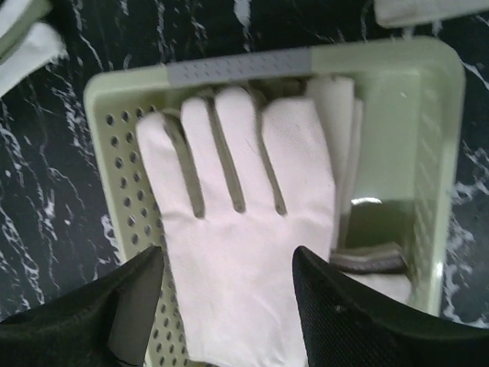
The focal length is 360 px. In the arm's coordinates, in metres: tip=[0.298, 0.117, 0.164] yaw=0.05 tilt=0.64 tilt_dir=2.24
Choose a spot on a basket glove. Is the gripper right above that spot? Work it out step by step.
Basket glove: pixel (243, 212)
Where the gripper would land: (285, 192)
Offset right in the image ≈ -0.035 m
Offset up in the image ≈ -0.024 m
Image right, in the arm's axes = (cos(yaw), sin(yaw)) = (cos(0.05), sin(0.05)) = (0.999, 0.050)
Image up, in the arm's axes = (-sin(yaw), cos(yaw)) = (-0.050, 0.999)
Move = offset right × image right + offset up × image up = -0.035 × (0.999, 0.050) + (-0.024) × (-0.050, 0.999) = (-0.034, -0.026) m
New position = tip + move = (0.298, 0.117) + (-0.034, -0.026) = (0.264, 0.091) m
Length of the move = √((-0.034)² + (-0.026)²) = 0.043 m
Lined up (within 0.02 m)? 0.043 ≥ 0.02, so no
